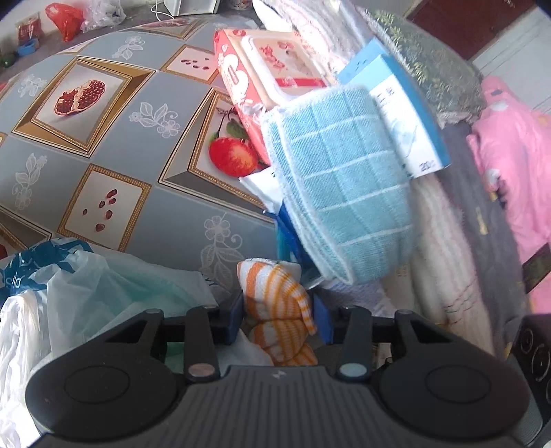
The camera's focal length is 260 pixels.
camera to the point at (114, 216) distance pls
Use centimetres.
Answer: 17.4 cm or so.
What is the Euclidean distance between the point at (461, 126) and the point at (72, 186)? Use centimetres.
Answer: 65.9 cm or so.
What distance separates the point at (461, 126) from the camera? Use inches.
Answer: About 16.5 in.
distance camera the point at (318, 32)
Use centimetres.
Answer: The camera is 23.4 cm from the point at (318, 32).
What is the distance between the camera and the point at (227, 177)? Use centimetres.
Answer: It's 21.9 cm away.
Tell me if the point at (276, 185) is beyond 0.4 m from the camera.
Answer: Nope
